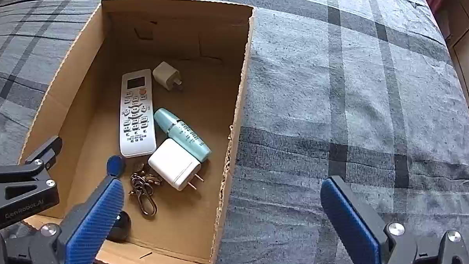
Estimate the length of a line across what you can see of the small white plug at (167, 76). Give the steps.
Physical span ≈ 4.7 cm
Endpoints: (155, 67), (181, 86)
Span in pixels = √((181 - 155)² + (86 - 67)²) = 32 px
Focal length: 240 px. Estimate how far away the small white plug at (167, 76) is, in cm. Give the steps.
Distance from the camera = focal length × physical span / span in pixels = 240 × 4.7 / 32 = 35.2 cm
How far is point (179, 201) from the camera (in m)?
0.27
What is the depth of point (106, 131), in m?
0.32
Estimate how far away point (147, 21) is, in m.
0.31
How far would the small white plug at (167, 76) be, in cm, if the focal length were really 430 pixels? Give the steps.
Distance from the camera = focal length × physical span / span in pixels = 430 × 4.7 / 32 = 63.2 cm
